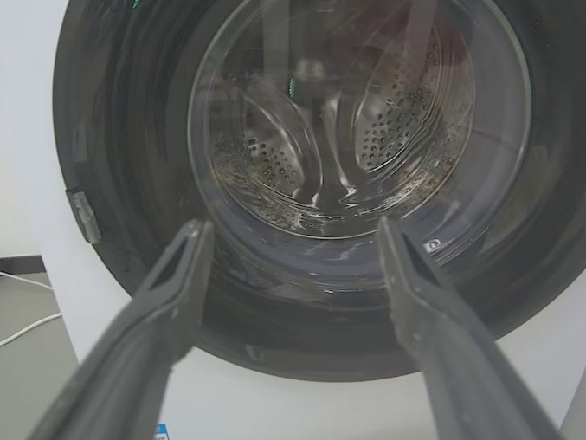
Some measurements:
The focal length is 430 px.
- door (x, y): (133,120)
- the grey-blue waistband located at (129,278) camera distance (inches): Not in frame.
